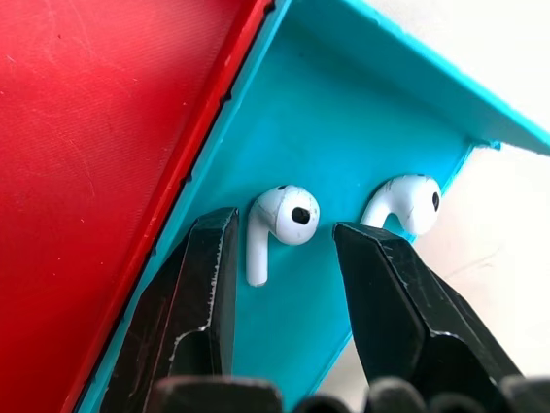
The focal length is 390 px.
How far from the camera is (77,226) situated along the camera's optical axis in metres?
0.092

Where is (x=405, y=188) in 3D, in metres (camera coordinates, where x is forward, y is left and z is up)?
(0.105, -0.035, 0.005)

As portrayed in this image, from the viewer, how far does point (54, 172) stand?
0.088 m

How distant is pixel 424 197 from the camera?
103 mm

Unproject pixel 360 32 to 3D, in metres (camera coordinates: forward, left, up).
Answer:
(0.067, -0.015, 0.030)

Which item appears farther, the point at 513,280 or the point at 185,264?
the point at 513,280

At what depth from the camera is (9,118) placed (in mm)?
83

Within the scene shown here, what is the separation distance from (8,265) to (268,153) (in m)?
0.071

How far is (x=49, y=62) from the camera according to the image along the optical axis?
0.082 m

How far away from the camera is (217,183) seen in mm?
96

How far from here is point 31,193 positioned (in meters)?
0.088

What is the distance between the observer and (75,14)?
0.264ft

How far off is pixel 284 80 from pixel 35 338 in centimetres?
9.3

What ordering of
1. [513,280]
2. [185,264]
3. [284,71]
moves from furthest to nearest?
[513,280], [284,71], [185,264]

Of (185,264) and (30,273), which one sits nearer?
(185,264)

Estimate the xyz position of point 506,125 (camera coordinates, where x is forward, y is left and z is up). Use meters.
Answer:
(0.081, -0.049, 0.017)

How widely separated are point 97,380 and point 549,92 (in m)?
0.146

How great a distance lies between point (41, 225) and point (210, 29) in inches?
2.44

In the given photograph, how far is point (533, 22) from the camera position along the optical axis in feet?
0.353

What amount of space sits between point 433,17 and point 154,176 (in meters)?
0.083

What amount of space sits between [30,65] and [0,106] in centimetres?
1.1

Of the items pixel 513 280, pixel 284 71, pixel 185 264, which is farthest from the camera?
pixel 513 280

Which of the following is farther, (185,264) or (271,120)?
(271,120)
